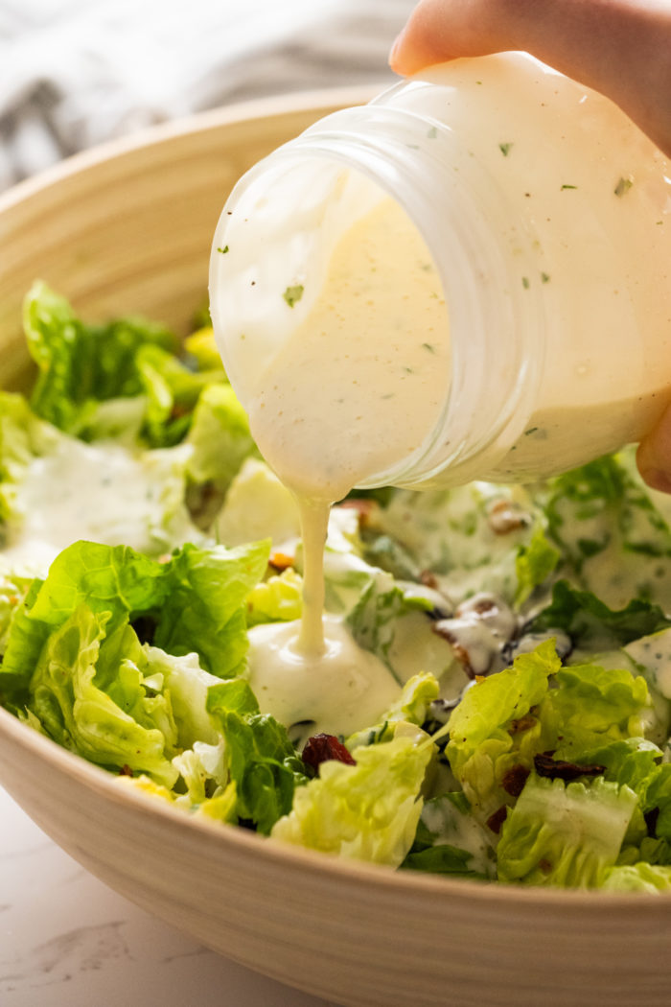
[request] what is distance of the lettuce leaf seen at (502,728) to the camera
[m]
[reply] 0.404m.
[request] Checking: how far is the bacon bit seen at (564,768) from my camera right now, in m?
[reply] 0.389m.
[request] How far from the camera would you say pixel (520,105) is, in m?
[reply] 0.386m.
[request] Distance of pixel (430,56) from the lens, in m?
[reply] 0.405m.
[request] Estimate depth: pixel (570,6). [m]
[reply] 0.383m.
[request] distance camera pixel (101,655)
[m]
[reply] 0.408m.
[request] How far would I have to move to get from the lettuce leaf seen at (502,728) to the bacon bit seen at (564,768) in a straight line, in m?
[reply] 0.019m.
